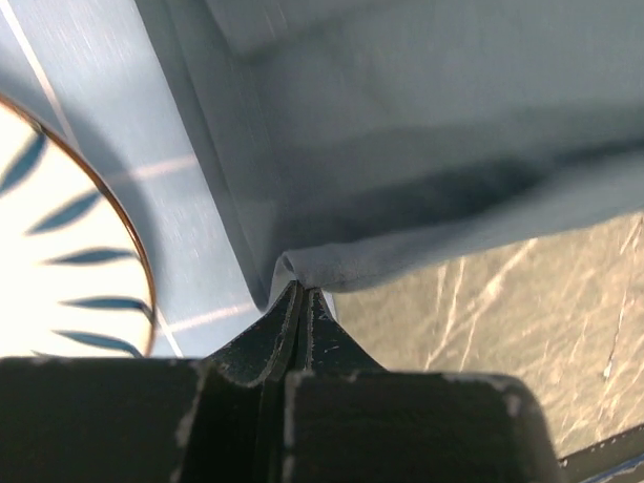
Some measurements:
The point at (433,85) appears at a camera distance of 18cm.
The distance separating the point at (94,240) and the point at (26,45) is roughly 7cm.
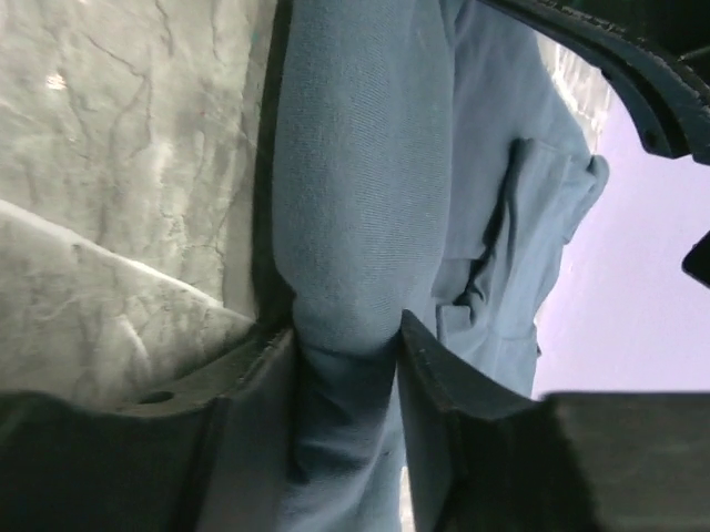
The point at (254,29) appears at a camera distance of 10cm.
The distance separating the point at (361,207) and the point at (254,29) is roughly 5cm.
